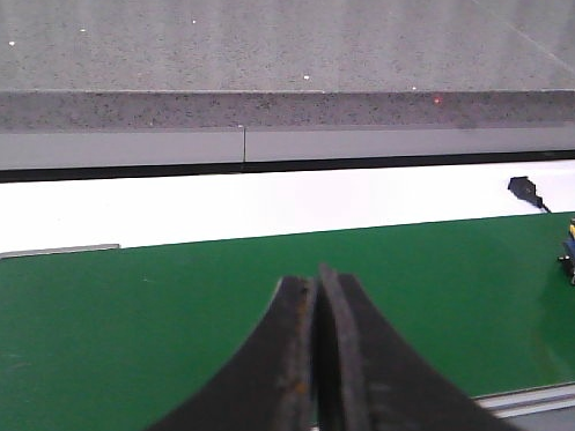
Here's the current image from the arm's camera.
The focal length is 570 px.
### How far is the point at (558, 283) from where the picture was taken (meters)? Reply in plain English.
The point at (558, 283) appears at a camera distance of 0.381 meters.

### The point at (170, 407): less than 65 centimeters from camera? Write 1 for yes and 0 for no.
1

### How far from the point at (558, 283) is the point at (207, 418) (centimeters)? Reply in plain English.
As the crow flies, the point at (207, 418) to the point at (558, 283) is 36.8 centimeters.

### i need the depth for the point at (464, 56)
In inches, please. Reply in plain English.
The range from the camera to the point at (464, 56) is 25.3 inches.

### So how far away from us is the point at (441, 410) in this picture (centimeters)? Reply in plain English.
Relative to the camera, the point at (441, 410) sits at a depth of 6.9 centimeters.

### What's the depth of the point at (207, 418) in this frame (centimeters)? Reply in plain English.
The distance from the camera to the point at (207, 418) is 6.8 centimeters.

